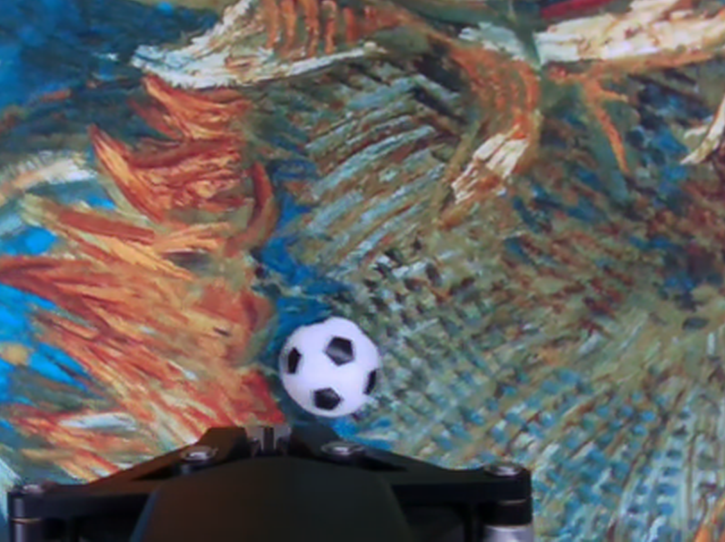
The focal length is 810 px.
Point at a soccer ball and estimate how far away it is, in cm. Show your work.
Position in the image: (330, 355)
Endpoints: (295, 332), (364, 402)
Apparent size = sqrt((364 - 295)^2 + (402 - 332)^2) = 98 px
Actual size: about 3.3 cm
Distance = focal length * actual size / apparent size = 810 * 3.3 / 98 = 27.3 cm
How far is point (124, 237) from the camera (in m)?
0.306
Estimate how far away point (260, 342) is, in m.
0.308
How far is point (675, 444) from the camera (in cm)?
30.7
